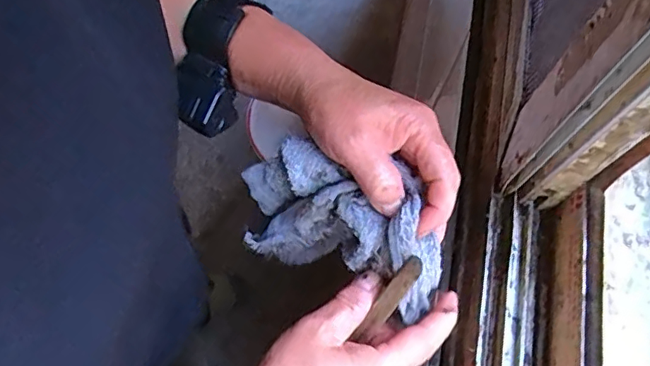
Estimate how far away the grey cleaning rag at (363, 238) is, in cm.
34.9
